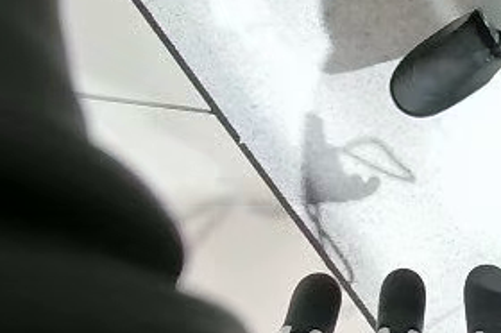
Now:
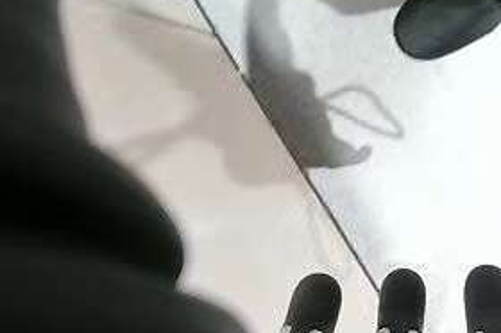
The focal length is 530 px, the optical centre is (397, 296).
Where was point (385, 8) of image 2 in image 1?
[380, 68]
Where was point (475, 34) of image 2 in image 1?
[471, 87]
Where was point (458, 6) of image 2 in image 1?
[452, 61]
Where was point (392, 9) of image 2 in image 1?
[387, 69]
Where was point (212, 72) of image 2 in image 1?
[210, 149]
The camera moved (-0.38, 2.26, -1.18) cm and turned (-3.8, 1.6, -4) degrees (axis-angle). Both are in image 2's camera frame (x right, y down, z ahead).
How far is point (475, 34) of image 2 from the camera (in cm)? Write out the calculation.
Same point in image 1: (471, 87)
Lens distortion: small
Without the rotation = (471, 87) rotated by (3.8, -1.6, 4) degrees = (474, 52)
Disparity in y = 52 - 34 = 18 px
Pixels from centre = 52 - 296 = -244 px
Depth = (focal length * move down - pixels from centre * move ahead) / disparity = (530 * 2.26 - (-244) * (-1.18)) / 18 = (1197.8 - 287.92) / 18 = 909.88 / 18 = 50.5 cm
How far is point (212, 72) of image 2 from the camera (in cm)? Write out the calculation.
Same point in image 1: (210, 149)
Lens distortion: small
Without the rotation = (210, 149) rotated by (3.8, -1.6, 4) degrees = (201, 95)
Disparity in y = 95 - 72 = 23 px
Pixels from centre = 95 - 296 = -201 px
Depth = (focal length * move down - pixels from centre * move ahead) / disparity = (530 * 2.26 - (-201) * (-1.18)) / 23 = (1197.8 - 237.18) / 23 = 960.62 / 23 = 41.8 cm
